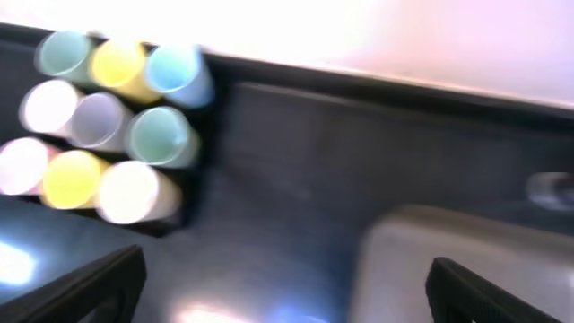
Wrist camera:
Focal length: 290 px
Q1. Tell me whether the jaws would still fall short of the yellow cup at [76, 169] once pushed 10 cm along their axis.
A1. yes

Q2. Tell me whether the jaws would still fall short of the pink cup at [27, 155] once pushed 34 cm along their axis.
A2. no

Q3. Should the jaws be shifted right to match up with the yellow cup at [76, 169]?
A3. no

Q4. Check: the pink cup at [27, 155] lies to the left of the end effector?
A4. yes

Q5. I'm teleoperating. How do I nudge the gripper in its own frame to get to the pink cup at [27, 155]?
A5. left by 31.9 cm, then down by 8.2 cm, then forward by 24.1 cm

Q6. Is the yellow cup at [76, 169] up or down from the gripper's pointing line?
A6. down

